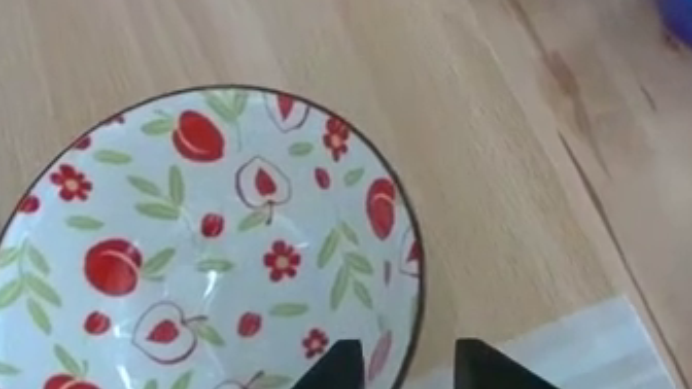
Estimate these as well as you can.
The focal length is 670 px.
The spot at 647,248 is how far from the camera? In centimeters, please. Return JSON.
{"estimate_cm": 35.5}

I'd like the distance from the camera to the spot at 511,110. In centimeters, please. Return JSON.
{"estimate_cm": 23.7}

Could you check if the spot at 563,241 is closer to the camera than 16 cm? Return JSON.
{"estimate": false}

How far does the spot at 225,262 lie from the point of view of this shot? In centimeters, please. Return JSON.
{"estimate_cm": 21.9}

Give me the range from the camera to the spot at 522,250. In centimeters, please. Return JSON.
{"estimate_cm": 21.6}

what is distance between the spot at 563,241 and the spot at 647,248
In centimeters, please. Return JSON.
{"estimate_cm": 16.8}

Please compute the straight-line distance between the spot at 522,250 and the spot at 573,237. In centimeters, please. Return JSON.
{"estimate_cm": 1.7}

